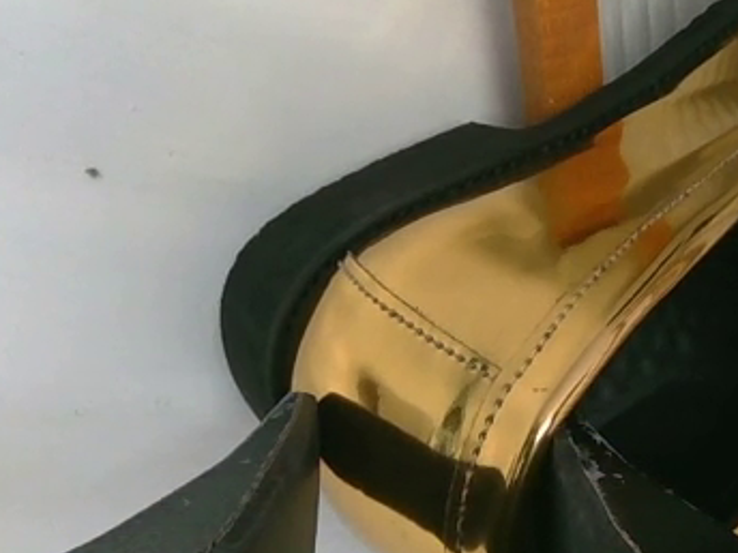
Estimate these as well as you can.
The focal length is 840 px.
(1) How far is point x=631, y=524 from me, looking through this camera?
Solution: 84 mm.
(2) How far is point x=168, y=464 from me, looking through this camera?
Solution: 199 mm.
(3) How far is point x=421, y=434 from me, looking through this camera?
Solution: 139 mm.
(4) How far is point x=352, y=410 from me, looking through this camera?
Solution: 152 mm.
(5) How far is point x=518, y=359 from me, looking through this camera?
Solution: 134 mm.
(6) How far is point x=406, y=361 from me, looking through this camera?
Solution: 147 mm.
